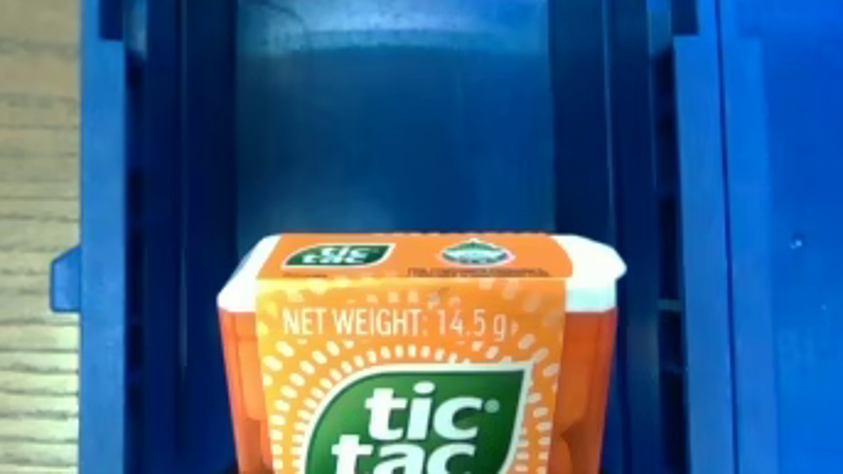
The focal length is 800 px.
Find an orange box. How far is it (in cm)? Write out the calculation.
Position in the image: (416, 342)
Opposite edges: (237, 446), (598, 446)
Size in pixels = 598 − 237 = 361 px
True size ≈ 3.5 cm
Depth = focal length × true size ÷ size in pixels = 800 × 3.5 ÷ 361 = 7.8 cm
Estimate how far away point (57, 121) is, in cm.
20.7
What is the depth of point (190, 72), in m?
0.16
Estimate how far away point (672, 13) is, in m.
0.13
